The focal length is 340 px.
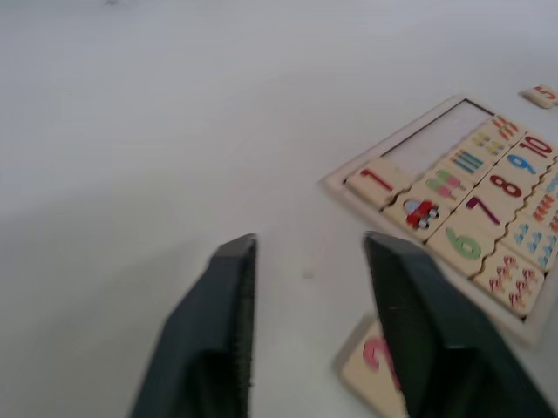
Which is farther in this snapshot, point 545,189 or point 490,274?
point 545,189

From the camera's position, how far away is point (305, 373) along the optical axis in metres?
0.13

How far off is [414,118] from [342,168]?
0.322 feet

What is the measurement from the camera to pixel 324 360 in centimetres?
13.3

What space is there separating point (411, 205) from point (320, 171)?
5.6cm

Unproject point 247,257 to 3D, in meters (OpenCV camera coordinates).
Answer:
(-0.008, 0.012, 0.084)

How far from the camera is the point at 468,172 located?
225 mm

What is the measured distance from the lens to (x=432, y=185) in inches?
8.27

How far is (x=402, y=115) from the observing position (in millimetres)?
266

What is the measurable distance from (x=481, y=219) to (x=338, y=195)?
0.278 feet

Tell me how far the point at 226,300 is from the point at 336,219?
0.408 feet

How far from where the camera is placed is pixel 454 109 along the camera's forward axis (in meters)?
0.29

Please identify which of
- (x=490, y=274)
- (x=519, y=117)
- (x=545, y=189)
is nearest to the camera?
(x=490, y=274)

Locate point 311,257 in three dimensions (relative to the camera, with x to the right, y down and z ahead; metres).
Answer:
(0.015, 0.023, 0.165)

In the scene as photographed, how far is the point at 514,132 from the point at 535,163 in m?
0.04

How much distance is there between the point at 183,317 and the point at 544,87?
1.408 ft

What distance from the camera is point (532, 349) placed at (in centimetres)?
15.3

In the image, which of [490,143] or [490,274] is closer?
[490,274]

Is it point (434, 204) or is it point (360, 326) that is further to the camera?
point (434, 204)

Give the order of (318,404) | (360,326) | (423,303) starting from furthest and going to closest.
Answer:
(360,326) → (318,404) → (423,303)

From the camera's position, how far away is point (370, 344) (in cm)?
13.8

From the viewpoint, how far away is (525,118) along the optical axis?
0.992ft

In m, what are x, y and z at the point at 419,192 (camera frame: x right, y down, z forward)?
(0.083, -0.009, 0.203)
